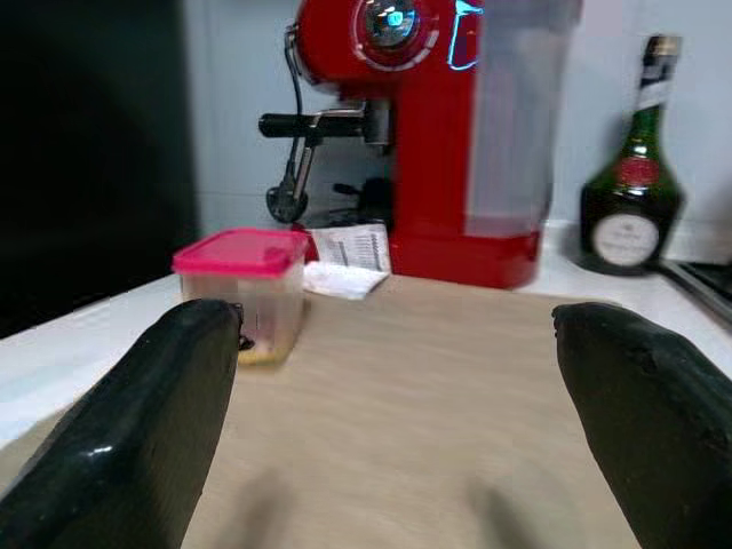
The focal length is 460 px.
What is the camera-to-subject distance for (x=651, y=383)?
69mm

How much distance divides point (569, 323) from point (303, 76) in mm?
406

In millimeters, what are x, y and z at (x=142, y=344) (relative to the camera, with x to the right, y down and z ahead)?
(-35, 12, 72)

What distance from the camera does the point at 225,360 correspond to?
3.54 inches

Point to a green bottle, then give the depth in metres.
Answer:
(631, 184), 0.463 metres

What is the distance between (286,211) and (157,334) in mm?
437

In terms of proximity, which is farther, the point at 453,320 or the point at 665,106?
the point at 665,106

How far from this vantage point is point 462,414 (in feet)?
0.699

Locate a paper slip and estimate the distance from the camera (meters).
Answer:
(349, 259), 0.433 meters

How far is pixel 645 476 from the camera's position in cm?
7.1

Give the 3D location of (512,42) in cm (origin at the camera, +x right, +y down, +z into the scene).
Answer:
(12.4, -19.1, 38.5)

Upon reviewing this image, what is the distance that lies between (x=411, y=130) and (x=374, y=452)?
0.954ft

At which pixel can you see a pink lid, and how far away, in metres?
(243, 251), 0.286 metres

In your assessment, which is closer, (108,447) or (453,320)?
(108,447)

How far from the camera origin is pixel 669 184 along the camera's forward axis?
46.5cm

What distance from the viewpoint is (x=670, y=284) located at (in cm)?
43.9

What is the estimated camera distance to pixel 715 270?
0.449 meters

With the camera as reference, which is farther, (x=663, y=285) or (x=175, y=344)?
(x=663, y=285)

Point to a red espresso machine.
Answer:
(435,126)

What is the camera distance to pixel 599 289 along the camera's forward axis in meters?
0.422

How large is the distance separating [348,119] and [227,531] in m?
0.406
